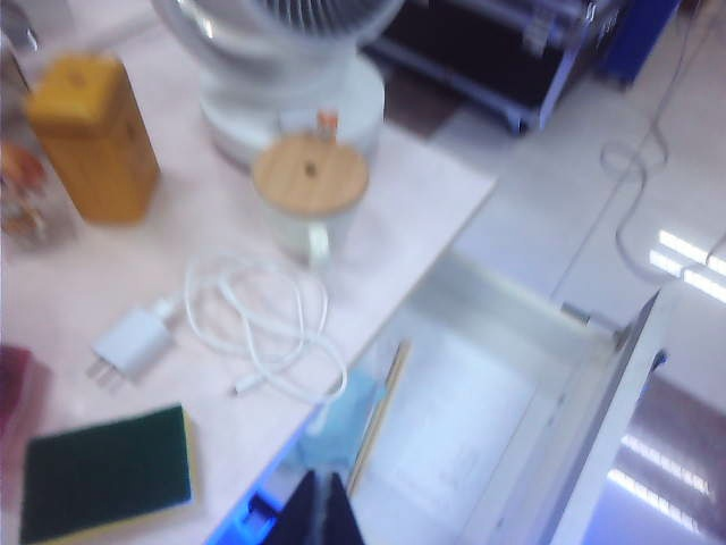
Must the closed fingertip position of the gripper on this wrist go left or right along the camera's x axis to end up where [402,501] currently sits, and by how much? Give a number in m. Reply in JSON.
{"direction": "right", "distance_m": 0.040}

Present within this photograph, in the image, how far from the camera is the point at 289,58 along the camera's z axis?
550mm

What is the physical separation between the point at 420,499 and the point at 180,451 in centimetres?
28.1

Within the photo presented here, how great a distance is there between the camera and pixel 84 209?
0.488 metres

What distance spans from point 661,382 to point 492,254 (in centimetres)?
53.9

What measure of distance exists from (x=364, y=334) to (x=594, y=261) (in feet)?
4.142

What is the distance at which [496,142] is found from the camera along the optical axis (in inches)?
71.39

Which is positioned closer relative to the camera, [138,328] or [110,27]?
[138,328]

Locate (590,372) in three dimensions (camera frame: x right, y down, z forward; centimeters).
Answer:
(24.1, 11.0, 57.3)

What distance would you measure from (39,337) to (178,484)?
0.191 m

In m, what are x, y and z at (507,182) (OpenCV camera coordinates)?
(0.445, -0.302, 1.701)

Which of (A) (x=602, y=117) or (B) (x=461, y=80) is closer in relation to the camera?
(B) (x=461, y=80)

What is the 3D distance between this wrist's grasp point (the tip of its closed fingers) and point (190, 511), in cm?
32.0

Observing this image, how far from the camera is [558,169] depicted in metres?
1.758

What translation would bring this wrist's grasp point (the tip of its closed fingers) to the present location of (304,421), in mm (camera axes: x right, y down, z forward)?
(-45, 79, 314)

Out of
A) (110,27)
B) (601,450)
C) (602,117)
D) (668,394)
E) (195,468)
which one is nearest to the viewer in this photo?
(195,468)

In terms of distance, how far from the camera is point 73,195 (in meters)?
0.474

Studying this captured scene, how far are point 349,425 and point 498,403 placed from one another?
0.181 metres

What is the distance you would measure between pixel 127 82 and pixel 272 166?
147 mm

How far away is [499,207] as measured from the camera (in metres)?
1.628

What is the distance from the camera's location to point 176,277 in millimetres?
477

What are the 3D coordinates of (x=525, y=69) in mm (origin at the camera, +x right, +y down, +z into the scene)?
(487, -650, 1649)

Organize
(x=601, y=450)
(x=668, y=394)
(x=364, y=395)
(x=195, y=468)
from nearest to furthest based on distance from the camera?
(x=195, y=468) → (x=601, y=450) → (x=364, y=395) → (x=668, y=394)

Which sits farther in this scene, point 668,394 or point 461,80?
point 461,80

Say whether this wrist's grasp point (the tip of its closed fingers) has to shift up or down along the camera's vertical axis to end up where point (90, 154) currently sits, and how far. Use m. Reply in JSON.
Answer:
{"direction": "up", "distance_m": 0.137}

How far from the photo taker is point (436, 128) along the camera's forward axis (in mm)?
1831

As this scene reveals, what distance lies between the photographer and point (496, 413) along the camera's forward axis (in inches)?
23.72
